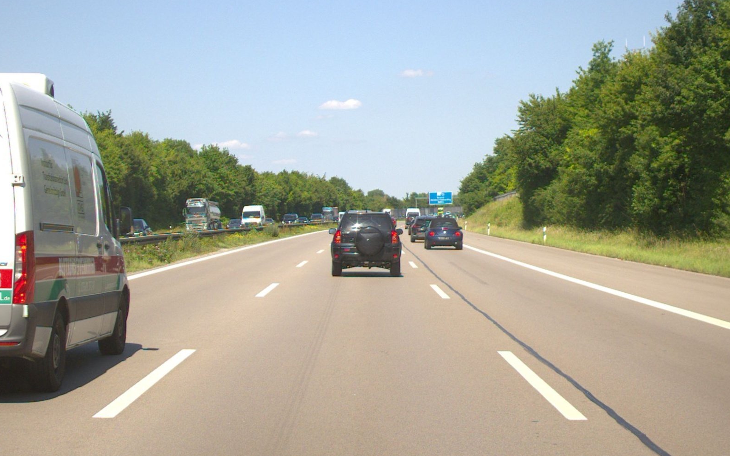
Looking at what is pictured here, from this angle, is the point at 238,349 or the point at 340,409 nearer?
the point at 340,409

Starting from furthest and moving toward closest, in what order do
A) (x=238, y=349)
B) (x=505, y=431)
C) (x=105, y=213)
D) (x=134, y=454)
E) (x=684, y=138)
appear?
1. (x=684, y=138)
2. (x=238, y=349)
3. (x=105, y=213)
4. (x=505, y=431)
5. (x=134, y=454)

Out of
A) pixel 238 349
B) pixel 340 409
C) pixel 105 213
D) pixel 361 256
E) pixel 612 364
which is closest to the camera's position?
pixel 340 409

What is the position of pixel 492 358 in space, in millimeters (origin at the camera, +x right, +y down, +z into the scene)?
(1369, 1389, 17018)

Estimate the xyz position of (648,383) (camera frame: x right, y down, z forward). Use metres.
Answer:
(2.61, 1.43, 14.57)

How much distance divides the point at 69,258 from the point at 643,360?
22.0 feet

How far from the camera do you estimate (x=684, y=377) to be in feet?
49.9

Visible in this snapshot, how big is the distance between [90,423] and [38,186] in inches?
79.1

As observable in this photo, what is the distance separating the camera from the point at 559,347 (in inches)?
735

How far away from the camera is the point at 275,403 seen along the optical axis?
12.8m

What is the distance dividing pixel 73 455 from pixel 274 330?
34.5 ft

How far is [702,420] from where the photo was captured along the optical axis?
39.4 ft

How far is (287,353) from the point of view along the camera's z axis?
1736 centimetres

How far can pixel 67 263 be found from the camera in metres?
13.2

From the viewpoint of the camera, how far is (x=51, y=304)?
41.3 ft

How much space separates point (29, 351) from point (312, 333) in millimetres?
8895

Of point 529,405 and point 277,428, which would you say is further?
point 529,405

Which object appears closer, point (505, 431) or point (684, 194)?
point (505, 431)

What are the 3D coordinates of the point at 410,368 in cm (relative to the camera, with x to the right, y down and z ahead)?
(46, 140, 1593)

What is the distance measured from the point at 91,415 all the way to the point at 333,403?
6.66 ft

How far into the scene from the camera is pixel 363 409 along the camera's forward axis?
490 inches

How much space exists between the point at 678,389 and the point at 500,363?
8.83ft

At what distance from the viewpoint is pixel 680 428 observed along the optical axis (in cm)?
1139
